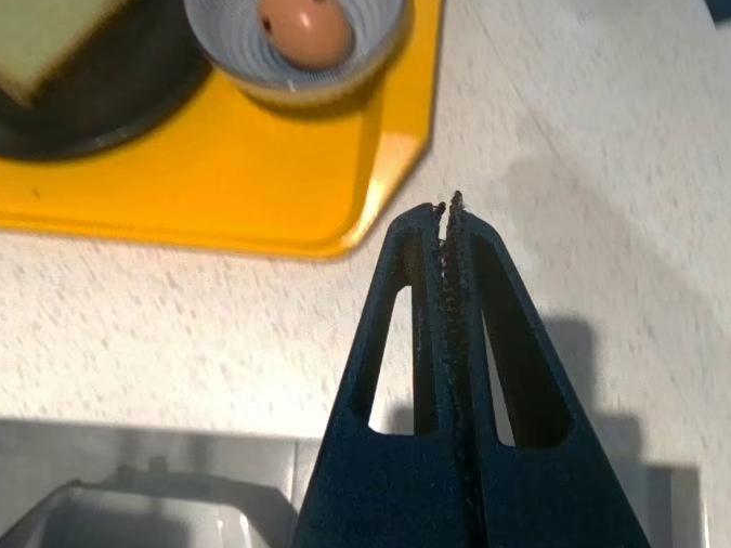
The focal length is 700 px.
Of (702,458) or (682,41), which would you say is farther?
(682,41)

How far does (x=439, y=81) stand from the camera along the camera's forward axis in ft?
1.33

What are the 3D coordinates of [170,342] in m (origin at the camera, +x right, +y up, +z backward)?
(-0.106, -0.037, -0.375)

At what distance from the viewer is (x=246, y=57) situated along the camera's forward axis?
0.38 meters

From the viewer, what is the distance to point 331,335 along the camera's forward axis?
373 mm

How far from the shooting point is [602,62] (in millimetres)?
405

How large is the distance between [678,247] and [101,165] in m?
0.33

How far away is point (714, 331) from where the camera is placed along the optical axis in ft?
1.21

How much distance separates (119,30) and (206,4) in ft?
0.24

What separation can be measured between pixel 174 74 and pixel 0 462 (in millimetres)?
1049

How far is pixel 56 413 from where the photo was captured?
36.9cm

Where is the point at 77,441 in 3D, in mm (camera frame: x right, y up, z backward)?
(-492, -285, -1181)

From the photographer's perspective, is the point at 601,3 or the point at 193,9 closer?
the point at 193,9

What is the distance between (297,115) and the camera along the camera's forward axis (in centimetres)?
40.4

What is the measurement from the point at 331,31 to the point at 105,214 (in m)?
0.16

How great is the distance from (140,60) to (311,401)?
0.728 ft

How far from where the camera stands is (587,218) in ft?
1.26

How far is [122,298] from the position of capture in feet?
1.25

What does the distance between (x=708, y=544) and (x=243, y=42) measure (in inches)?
14.10

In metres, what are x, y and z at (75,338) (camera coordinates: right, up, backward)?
(-0.159, -0.035, -0.378)
